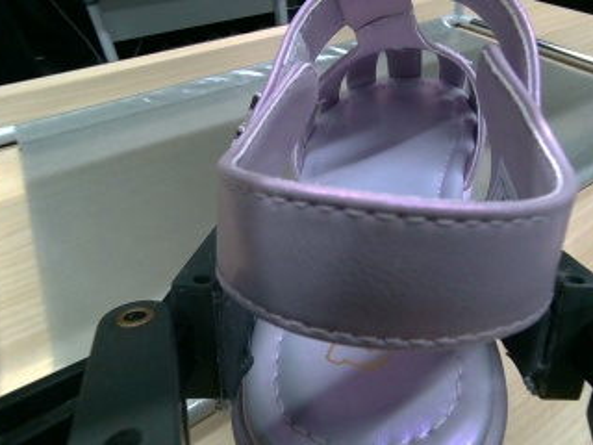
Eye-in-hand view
What's the camera depth reading for pixel column 13, row 128?
Options: 0.630 m | 0.148 m | 0.305 m | 0.072 m
Answer: 0.305 m
What's the camera depth reading for pixel column 547, row 349?
Options: 0.142 m | 0.070 m | 0.591 m | 0.290 m
Answer: 0.070 m
What's the camera depth reading for pixel column 15, row 369?
Options: 0.293 m | 0.098 m | 0.170 m
Answer: 0.170 m
